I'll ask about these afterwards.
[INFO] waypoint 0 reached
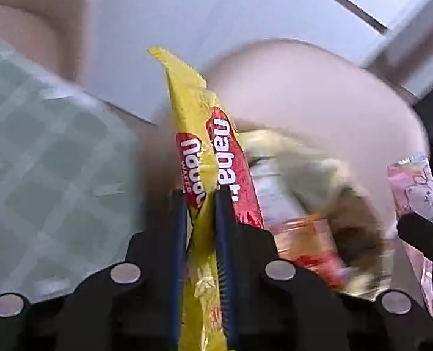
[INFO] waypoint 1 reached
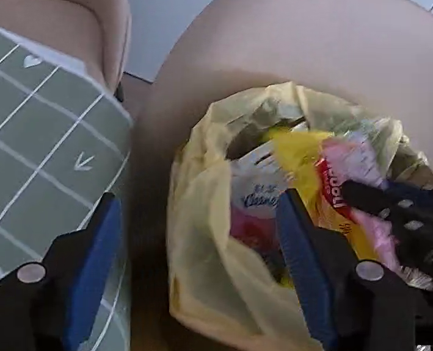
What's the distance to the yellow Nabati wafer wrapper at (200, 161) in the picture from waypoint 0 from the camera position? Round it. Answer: 5 inches
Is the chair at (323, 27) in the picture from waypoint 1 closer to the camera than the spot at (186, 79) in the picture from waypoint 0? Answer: no
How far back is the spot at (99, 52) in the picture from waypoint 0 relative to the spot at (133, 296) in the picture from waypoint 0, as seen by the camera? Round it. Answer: 40 inches
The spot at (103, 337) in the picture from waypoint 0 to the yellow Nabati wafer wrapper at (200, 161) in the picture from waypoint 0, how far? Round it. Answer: 3 inches
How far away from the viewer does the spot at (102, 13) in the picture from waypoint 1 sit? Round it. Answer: 29 inches
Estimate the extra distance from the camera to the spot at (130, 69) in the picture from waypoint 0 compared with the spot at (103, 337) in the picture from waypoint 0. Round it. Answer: 43 inches
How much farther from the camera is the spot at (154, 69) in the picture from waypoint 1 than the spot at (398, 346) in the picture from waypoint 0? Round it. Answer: 44 inches
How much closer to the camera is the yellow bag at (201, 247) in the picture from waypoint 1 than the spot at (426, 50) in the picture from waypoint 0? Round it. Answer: 84 inches
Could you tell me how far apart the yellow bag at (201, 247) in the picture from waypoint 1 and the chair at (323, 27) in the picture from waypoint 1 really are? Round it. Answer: 8 inches
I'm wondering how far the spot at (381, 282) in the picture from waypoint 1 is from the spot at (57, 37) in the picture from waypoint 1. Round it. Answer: 32 inches
